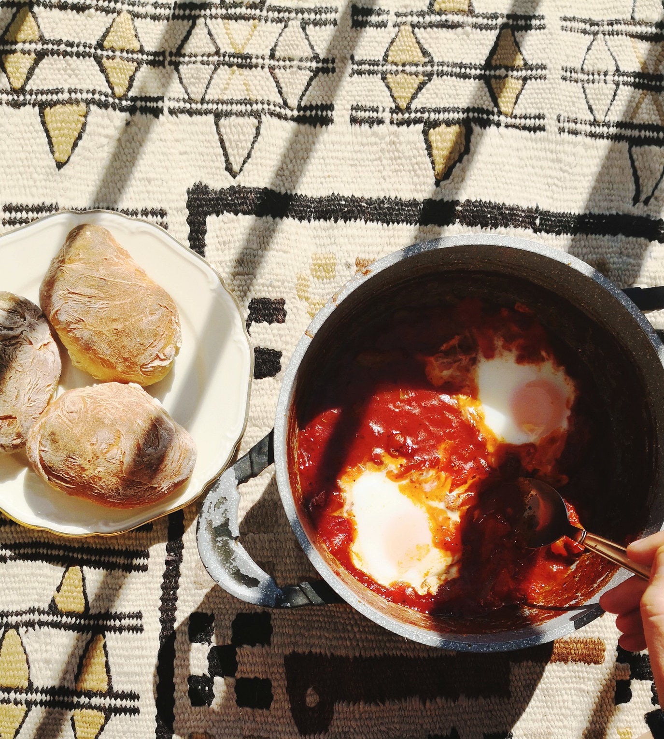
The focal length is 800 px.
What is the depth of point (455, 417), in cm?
52.9
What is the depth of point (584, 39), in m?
0.58
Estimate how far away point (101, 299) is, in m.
0.51
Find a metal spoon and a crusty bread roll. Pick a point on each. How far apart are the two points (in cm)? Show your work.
Metal spoon: pixel (559, 525), depth ≈ 48.5 cm
Crusty bread roll: pixel (110, 446), depth ≈ 50.3 cm
Offset in the image plane ≈ 28.1 cm
Depth offset = 50.3 - 48.5 = 1.8 cm
Straight-line distance = √(offset in the image plane² + depth offset²) = √(28.1² + 1.8²) = 28.2 cm
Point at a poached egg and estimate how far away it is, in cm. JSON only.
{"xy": [395, 534], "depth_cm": 51.8}
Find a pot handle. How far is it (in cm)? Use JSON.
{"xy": [233, 552], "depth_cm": 44.8}
